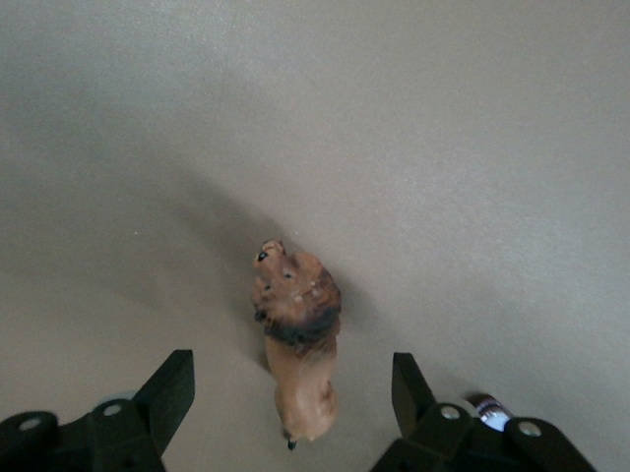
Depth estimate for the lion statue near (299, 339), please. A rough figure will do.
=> around 14 centimetres
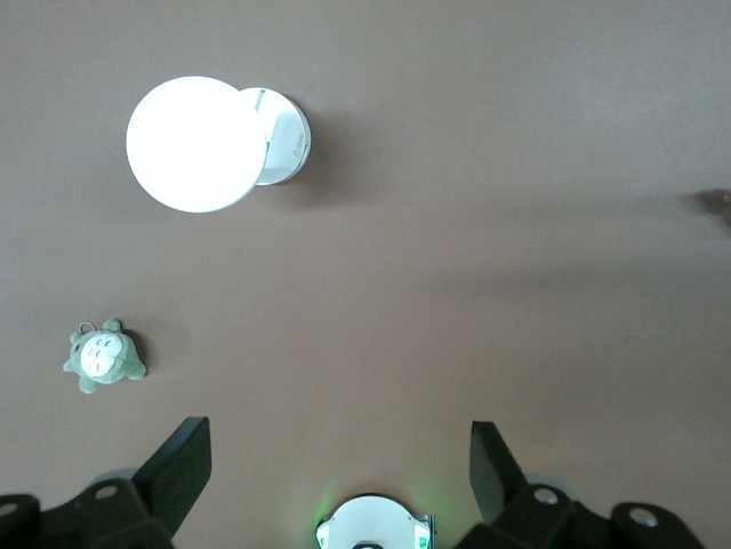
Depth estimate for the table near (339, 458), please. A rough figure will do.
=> around 71 centimetres
